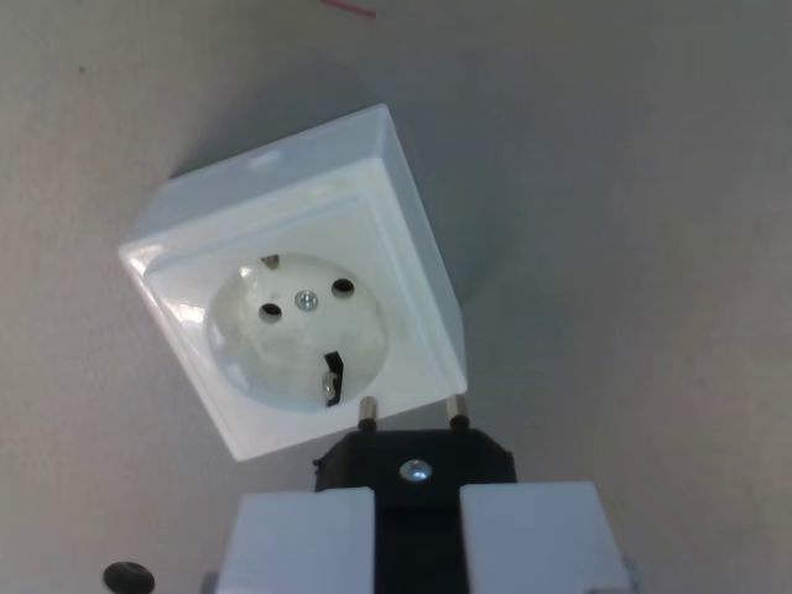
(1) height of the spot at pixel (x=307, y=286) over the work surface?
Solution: Its height is 1.5 inches.
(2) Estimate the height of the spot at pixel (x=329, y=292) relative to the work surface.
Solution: Its height is 1.5 inches.
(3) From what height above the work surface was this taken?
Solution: The camera is at 7.5 inches.
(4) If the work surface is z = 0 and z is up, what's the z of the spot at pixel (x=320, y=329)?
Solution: It's 1.5 inches up.
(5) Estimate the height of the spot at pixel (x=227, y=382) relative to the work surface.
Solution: It's 2.0 inches up.
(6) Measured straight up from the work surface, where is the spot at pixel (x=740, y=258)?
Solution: It's 0.0 inches up.
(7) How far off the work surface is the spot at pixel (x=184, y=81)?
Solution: It's 0.0 inches up.
